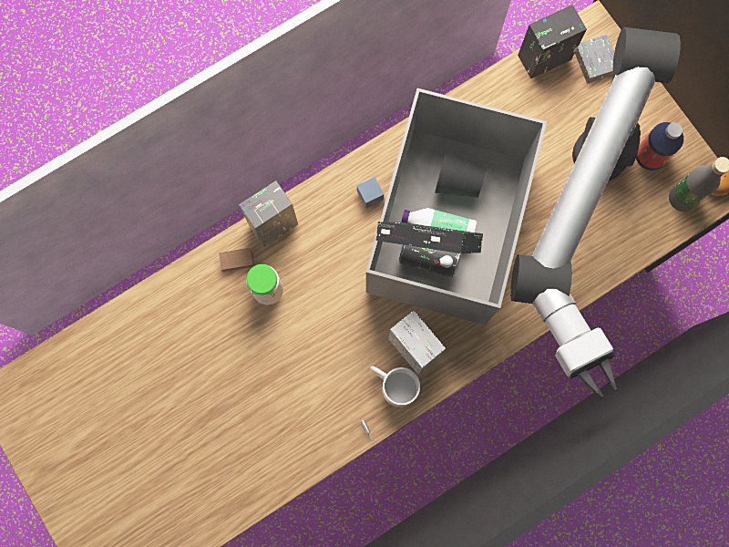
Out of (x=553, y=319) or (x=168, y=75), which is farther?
(x=168, y=75)

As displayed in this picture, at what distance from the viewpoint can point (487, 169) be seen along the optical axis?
200.9 cm

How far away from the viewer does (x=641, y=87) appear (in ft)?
5.552

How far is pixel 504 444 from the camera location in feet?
8.664

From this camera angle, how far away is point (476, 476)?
2.482 meters

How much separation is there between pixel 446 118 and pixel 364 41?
1.391 feet

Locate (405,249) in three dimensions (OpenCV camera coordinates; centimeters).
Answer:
(8.5, -5.0, 190.8)

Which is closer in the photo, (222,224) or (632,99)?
(632,99)

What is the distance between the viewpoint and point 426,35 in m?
2.415

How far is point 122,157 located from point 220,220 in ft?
2.530

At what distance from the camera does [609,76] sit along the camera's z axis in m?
2.050

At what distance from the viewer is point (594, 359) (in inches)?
65.66

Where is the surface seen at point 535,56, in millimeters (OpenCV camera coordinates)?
(362, -458, 1966)

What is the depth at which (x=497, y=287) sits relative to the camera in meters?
1.823

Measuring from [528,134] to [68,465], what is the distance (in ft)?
3.766

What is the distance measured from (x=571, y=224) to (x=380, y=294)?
431 millimetres
